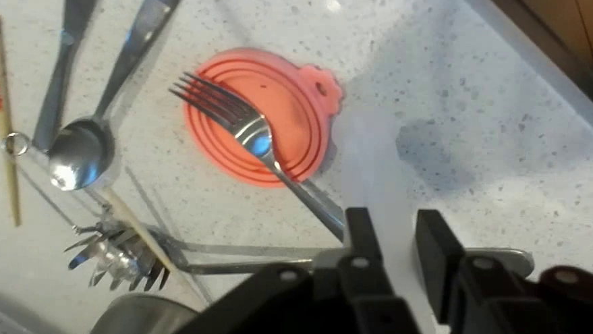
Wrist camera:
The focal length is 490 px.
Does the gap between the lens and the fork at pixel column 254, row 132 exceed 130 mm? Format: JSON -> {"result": true}
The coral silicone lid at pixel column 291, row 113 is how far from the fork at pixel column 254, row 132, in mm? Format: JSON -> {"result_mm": 26}
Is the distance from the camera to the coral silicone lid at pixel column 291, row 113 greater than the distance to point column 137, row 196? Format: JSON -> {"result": false}
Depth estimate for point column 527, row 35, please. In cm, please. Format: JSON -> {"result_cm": 24.6}
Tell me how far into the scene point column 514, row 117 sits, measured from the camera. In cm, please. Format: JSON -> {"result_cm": 25.6}
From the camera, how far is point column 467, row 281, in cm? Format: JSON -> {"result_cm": 11.9}
